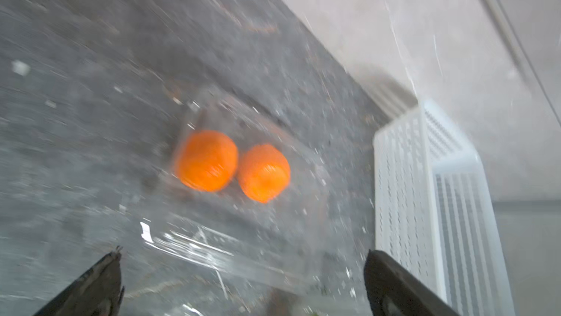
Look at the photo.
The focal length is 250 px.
> Does a leftward nudge carry the white basket at <428, 212> toward the centre or away from the centre of the image?
toward the centre
> From the camera's own point of view, is the white basket at <428, 212> toward its right or left?
right
